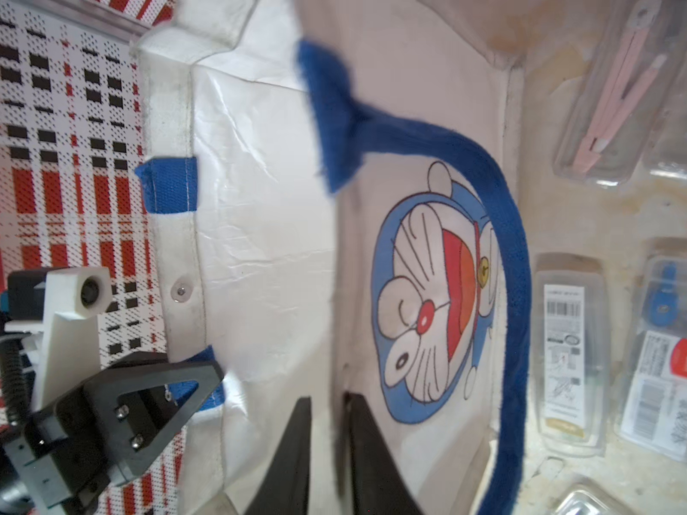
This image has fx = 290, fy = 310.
The distance between the lens and the spot at (x=636, y=345) is 0.228 m.
The distance between the lens and the spot at (x=17, y=180) is 0.416 m.
The distance between the lens and the spot at (x=202, y=456) is 0.204 m.
The distance between the lens and the spot at (x=223, y=335) is 0.217 m.
